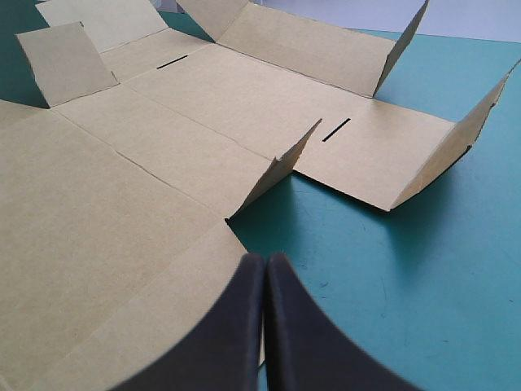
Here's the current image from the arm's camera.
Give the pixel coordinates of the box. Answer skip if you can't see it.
(204, 107)
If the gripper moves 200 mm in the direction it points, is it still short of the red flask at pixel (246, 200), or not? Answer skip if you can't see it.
skip
